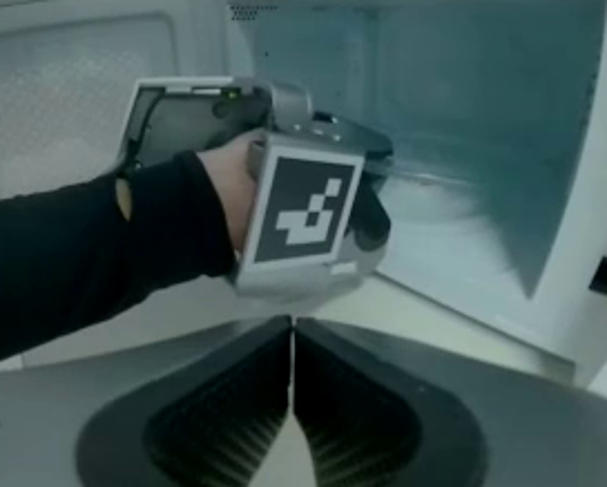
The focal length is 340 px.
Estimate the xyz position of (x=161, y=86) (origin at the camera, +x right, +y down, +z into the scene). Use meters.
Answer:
(-0.080, -0.084, 0.164)

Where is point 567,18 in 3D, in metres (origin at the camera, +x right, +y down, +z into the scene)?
(0.289, -0.217, 0.251)

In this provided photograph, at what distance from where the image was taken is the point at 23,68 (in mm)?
177

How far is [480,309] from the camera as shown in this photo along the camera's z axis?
0.22 metres

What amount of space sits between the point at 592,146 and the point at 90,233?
243 millimetres

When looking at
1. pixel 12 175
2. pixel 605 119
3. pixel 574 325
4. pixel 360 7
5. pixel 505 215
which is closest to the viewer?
pixel 605 119

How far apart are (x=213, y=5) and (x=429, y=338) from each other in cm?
32.1

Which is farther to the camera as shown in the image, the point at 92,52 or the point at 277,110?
the point at 92,52

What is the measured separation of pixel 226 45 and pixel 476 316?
302 mm

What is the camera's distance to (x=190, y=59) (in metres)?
0.26

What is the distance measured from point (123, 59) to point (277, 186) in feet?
0.69

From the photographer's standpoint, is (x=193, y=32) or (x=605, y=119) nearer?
(x=605, y=119)

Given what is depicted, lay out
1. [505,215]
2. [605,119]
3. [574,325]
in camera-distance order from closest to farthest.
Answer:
[605,119] < [574,325] < [505,215]

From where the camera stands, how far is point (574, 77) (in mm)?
277

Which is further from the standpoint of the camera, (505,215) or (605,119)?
(505,215)

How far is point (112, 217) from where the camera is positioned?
154 millimetres

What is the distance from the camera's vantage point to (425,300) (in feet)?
0.85

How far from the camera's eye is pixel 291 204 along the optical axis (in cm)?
13.1

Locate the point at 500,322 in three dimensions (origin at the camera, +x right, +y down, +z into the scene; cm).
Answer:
(13.0, 5.8, 21.4)

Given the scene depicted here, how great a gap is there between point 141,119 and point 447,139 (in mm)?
388

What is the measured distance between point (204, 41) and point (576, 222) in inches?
12.00

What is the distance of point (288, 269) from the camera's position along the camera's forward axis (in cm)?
15.0

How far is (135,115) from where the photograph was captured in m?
0.17
